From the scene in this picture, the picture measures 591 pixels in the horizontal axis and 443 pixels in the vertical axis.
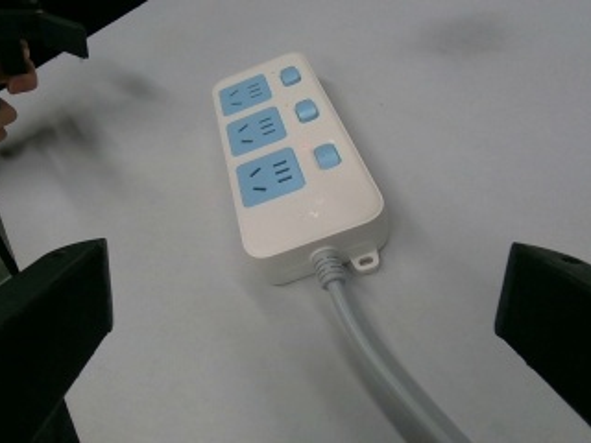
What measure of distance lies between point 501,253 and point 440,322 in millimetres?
44

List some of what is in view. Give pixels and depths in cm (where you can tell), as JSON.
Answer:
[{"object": "power strip", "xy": [296, 161], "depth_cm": 21.8}, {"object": "grey cord", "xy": [373, 360]}]

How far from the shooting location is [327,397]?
0.171 m

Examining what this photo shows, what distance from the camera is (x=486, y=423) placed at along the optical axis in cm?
15.3

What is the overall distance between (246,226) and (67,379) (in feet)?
0.437

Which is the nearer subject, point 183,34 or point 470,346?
point 470,346

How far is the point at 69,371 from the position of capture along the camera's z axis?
71 millimetres

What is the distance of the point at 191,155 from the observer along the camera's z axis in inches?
11.61

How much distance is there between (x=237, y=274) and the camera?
22.1 centimetres

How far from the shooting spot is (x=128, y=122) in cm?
34.8

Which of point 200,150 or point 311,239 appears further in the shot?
point 200,150

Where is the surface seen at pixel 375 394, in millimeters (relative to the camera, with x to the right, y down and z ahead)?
(33, 71, 168)

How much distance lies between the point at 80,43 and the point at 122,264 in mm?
187

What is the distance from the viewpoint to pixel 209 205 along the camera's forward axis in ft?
0.845

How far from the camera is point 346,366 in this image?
0.582ft

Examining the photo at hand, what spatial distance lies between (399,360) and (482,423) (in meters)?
0.036

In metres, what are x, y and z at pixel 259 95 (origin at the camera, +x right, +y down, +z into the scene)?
(-0.024, -0.084, 0.264)

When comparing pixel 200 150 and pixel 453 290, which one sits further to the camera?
pixel 200 150
